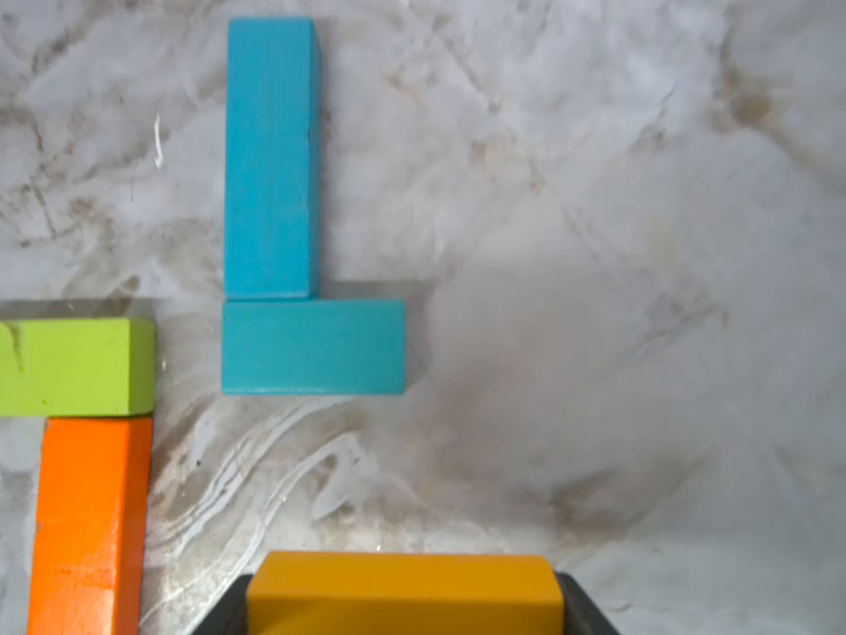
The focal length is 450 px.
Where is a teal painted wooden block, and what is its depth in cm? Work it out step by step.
Pixel: (271, 73)
Edges: (270, 298), (273, 18)
Span in pixels = √((273 − 270)² + (298 − 18)²) = 280 px
True span ≈ 8.8 cm
Distance = focal length × true span ÷ span in pixels = 450 × 8.8 ÷ 280 = 14.1 cm
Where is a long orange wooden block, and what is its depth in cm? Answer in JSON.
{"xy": [95, 453], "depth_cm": 14.4}
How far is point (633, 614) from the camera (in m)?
0.15
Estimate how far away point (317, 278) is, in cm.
15.4
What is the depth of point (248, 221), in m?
0.15
